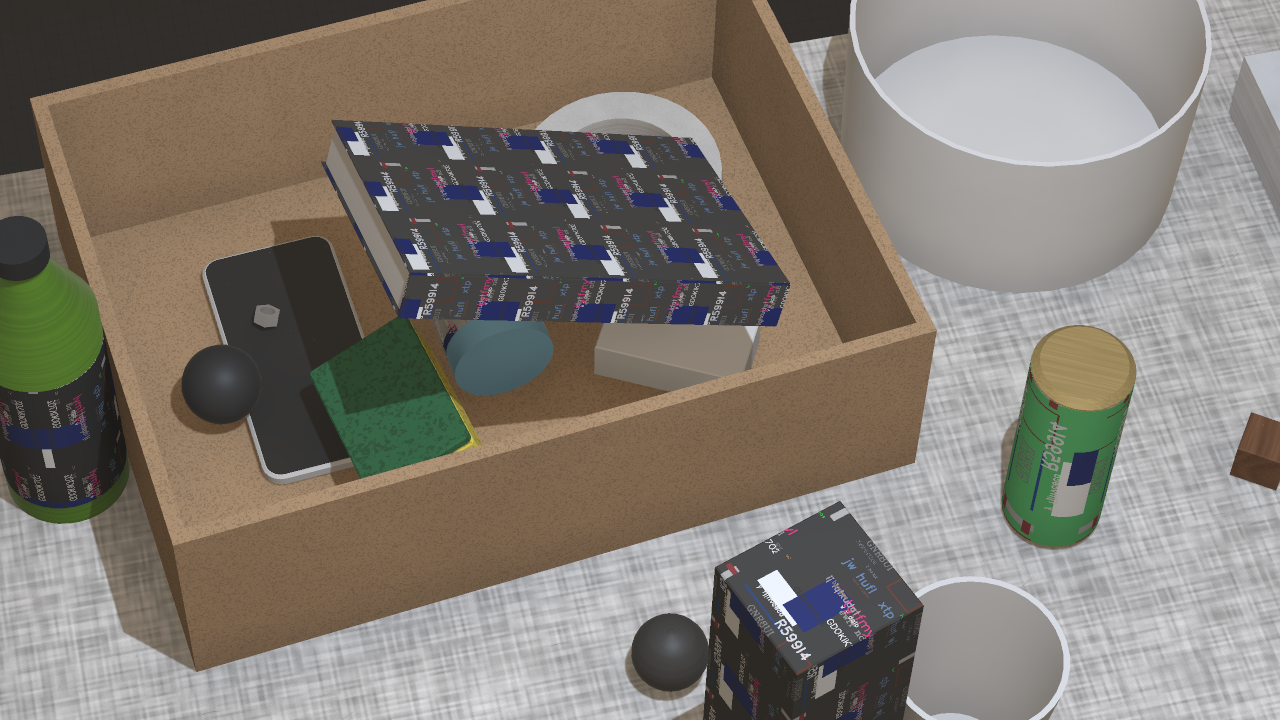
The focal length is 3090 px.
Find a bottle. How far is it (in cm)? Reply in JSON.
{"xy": [54, 386], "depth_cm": 154.0}
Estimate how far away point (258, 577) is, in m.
1.537
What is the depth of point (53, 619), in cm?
160.2
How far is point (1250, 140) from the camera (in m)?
1.798
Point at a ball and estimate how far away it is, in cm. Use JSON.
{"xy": [221, 384], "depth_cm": 163.6}
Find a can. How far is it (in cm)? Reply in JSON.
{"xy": [1067, 434], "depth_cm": 155.4}
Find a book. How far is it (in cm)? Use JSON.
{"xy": [550, 226], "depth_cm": 155.0}
